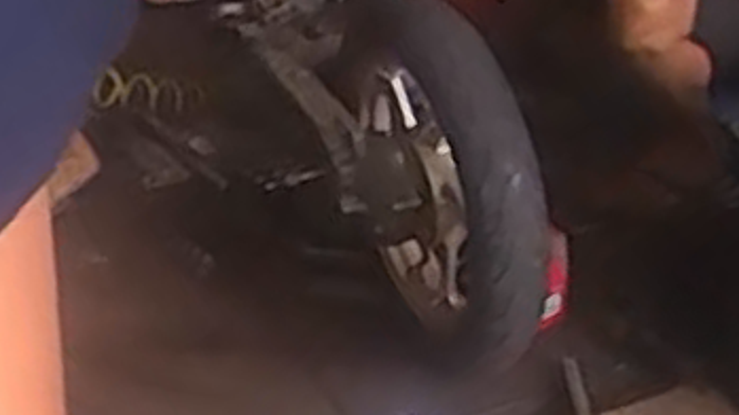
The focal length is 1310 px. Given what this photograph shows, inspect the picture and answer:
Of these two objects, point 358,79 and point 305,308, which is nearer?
point 358,79

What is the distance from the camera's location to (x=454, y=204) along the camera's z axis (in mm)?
1670

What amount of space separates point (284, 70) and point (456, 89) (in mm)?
372

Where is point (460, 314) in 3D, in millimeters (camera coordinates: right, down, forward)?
(124, 145, 1783)

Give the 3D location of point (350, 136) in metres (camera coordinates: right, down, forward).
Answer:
(-0.025, -0.092, 1.715)

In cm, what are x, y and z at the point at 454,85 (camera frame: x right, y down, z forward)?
(10.1, -14.5, 157.5)

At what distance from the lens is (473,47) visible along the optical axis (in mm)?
1561

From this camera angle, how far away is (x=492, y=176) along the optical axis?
4.834 feet

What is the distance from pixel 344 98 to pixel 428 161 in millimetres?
170

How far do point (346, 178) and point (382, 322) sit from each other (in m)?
0.341

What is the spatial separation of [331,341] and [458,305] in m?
0.301

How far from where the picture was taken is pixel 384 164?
5.571 feet

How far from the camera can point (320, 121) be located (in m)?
1.759

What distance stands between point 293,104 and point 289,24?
0.748 feet

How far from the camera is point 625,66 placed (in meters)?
1.988

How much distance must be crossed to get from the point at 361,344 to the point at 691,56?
64.4 centimetres

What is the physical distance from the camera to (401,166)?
5.562 ft

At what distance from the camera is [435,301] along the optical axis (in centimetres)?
182.5

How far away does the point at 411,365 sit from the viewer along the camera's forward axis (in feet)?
6.348
